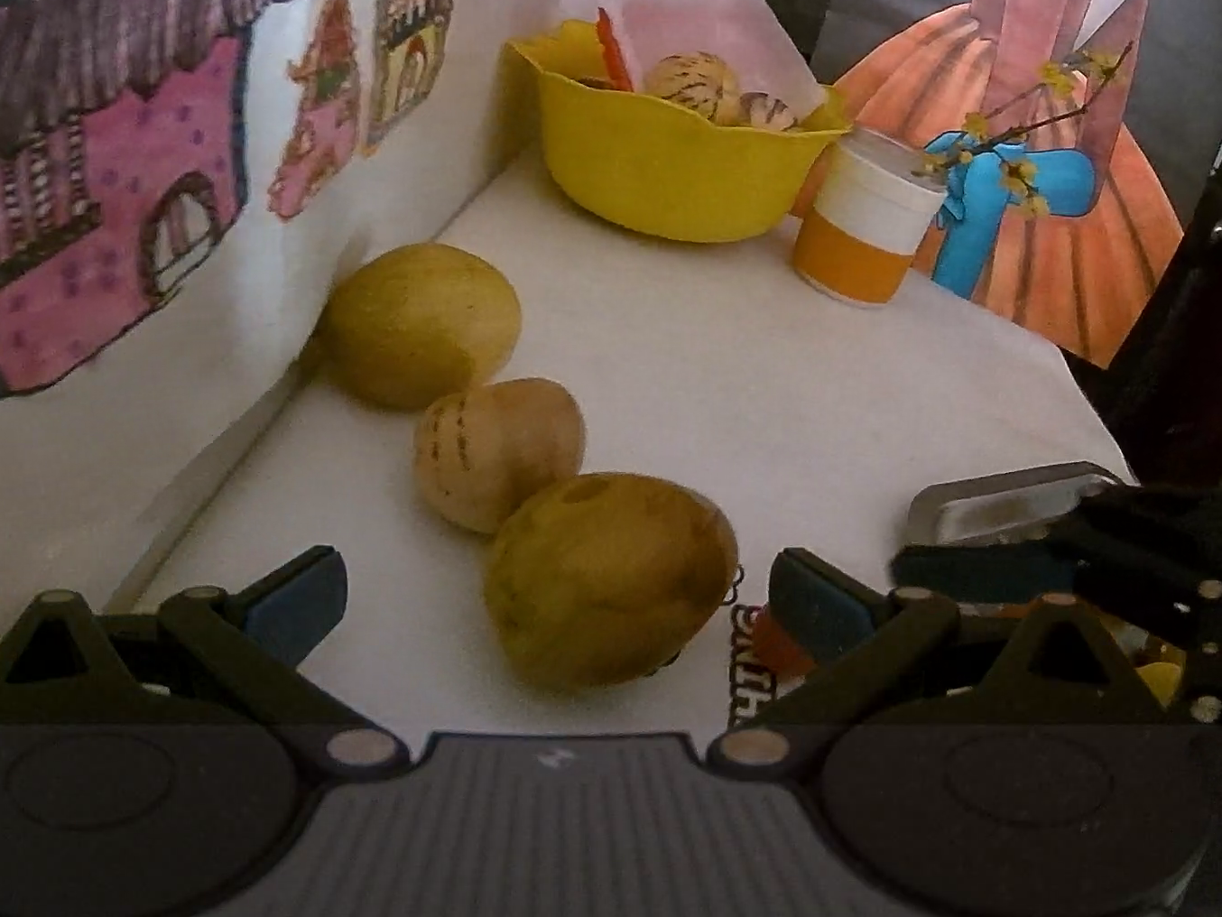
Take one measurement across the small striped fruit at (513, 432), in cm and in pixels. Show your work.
Actual size ≈ 5.0 cm
Endpoints: (422, 500), (568, 392)
Size in the image = √((568 − 422)² + (500 − 392)²) = 182 px
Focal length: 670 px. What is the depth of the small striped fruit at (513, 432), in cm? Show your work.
Distance from the camera = focal length × actual size / size in the image = 670 × 5.0 / 182 = 18.4 cm
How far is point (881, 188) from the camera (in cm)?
35.5
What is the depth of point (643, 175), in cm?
34.6
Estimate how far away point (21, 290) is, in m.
0.081
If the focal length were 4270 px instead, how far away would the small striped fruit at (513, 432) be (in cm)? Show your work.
Distance from the camera = focal length × actual size / size in the image = 4270 × 5.0 / 182 = 117.3 cm
